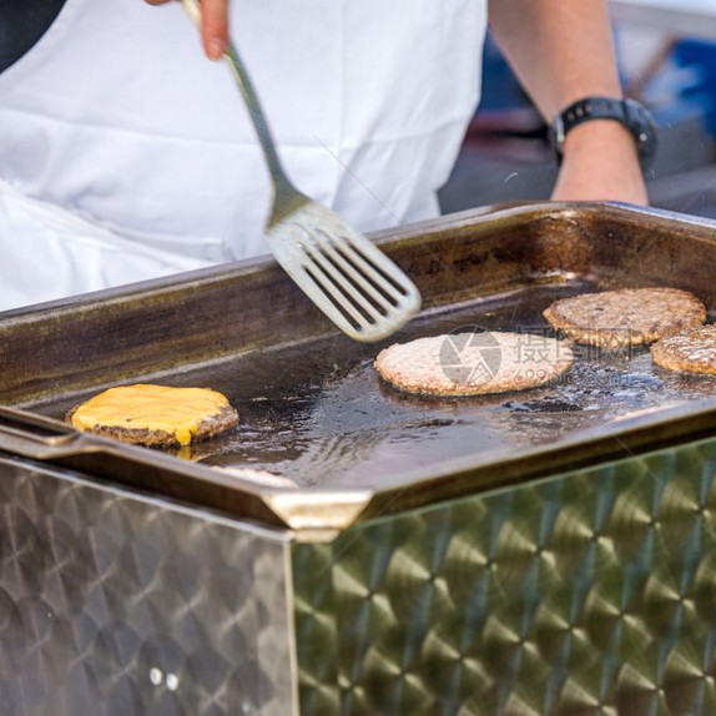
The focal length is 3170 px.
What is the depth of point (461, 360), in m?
2.034
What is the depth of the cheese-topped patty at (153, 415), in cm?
193.9
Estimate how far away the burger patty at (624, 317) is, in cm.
210.1
